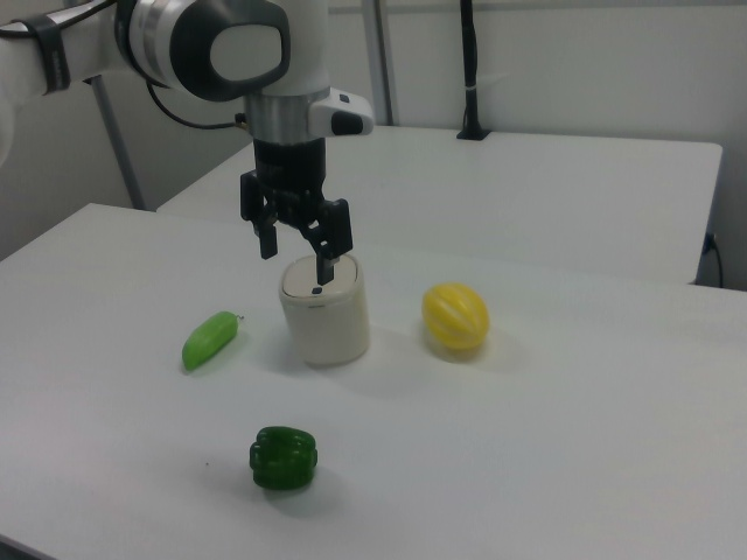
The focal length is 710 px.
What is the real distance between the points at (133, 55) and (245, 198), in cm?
21.8
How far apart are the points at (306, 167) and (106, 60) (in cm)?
21.0
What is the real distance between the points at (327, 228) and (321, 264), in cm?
5.2
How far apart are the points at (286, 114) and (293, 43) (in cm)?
6.8
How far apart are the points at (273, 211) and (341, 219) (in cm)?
8.8
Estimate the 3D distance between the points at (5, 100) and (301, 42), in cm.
25.9
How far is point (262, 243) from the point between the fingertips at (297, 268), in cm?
5.1
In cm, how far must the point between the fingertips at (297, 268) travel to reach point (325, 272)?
5.4
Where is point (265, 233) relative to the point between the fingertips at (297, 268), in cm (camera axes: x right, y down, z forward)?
-3.7, -4.1, 0.2
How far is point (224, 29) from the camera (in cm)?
58.4
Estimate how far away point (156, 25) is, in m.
0.594
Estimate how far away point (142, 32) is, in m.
0.609
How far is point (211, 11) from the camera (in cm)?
58.1
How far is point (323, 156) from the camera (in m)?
0.744
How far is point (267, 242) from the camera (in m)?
0.835
